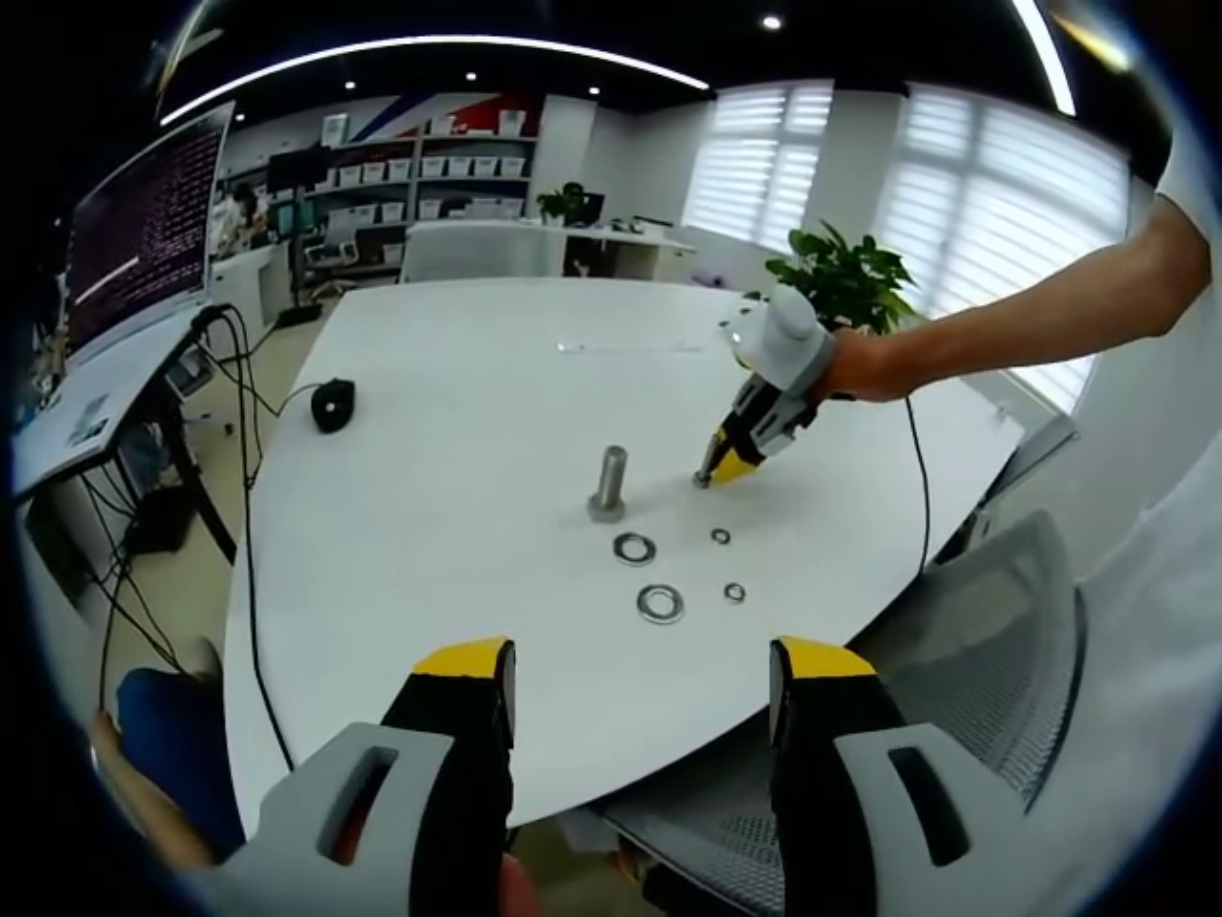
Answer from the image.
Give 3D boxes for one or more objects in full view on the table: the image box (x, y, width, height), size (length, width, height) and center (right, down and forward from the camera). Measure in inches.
1. large silver bolt: [588, 445, 40, 78], [1.2, 0.6, 2.6], [0.0, 1.0, 13.6] in

